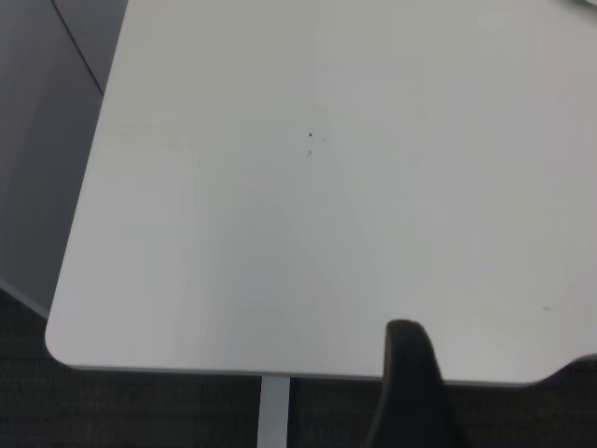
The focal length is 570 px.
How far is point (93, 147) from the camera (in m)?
0.573
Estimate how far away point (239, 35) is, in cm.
62.9
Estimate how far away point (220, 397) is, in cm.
136.4
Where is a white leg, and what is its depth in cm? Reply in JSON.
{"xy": [273, 410], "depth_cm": 134.1}
